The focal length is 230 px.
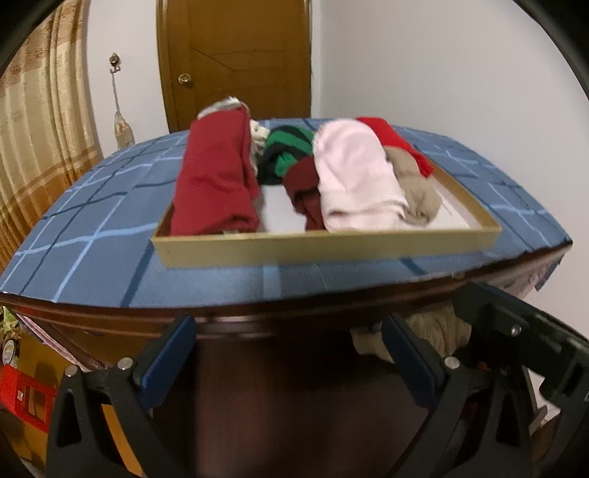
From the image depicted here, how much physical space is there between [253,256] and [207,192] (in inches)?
1.93

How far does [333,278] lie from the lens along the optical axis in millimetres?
131

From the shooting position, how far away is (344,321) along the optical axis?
0.412 feet

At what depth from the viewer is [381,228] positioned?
13.7cm

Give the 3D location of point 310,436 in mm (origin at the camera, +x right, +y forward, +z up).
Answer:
(23, 165, -182)

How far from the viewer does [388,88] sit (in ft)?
2.130

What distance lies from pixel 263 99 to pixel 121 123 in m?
0.742

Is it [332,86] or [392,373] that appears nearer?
[392,373]

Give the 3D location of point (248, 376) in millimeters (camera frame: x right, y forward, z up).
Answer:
(-42, 213, -134)

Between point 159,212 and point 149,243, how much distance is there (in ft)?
0.155

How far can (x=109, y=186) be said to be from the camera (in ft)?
0.863

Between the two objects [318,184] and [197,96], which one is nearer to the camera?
[318,184]

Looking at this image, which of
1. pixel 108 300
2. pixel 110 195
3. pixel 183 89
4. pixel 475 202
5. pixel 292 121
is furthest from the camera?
pixel 183 89

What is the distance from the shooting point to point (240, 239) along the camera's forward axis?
0.122m

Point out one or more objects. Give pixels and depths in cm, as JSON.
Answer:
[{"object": "drawer", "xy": [324, 250], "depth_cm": 13.2}]

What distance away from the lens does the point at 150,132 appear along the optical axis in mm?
862

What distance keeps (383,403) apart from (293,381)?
0.102 metres

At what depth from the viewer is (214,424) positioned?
169mm
